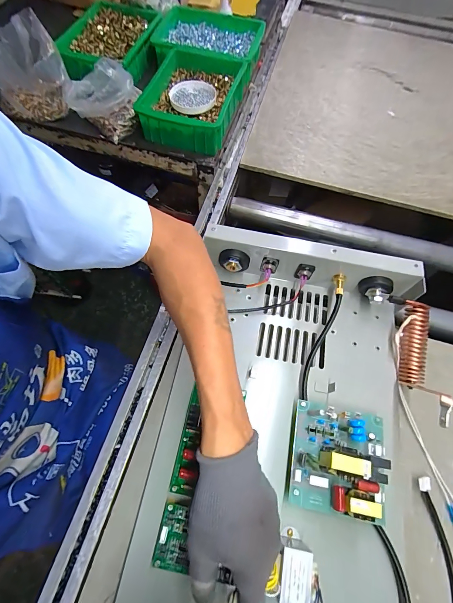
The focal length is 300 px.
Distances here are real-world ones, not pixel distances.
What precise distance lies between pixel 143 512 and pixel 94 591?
0.087m

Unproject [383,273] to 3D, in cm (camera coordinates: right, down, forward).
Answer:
(22.7, -4.1, 42.8)

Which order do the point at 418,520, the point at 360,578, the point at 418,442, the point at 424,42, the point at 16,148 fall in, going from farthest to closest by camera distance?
the point at 424,42, the point at 418,442, the point at 418,520, the point at 360,578, the point at 16,148

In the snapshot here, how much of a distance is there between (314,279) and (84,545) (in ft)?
1.561

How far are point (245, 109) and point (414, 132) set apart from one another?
39.7cm

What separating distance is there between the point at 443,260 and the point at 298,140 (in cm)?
39.5

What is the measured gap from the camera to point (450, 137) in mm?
682

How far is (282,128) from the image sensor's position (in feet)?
2.238

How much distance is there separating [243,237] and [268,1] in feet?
3.006

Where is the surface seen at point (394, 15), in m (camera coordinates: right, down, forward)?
(0.517, -0.884, 0.914)

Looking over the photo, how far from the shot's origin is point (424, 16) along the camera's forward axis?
905 millimetres

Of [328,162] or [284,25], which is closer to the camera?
[328,162]

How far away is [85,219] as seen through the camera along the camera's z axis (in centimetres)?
26.7

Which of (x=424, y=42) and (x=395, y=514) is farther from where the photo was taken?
(x=424, y=42)

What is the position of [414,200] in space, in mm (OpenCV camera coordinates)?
(385, -208, 608)

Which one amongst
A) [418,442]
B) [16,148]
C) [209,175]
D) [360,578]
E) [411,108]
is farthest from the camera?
[411,108]

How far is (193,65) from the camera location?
2.172ft

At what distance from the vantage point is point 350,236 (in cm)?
60.1

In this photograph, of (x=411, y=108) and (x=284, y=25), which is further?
(x=284, y=25)

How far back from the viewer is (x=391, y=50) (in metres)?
0.845

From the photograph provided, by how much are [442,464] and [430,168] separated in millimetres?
587

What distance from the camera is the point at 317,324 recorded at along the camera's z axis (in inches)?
18.39

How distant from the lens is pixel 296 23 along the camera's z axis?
2.867 ft
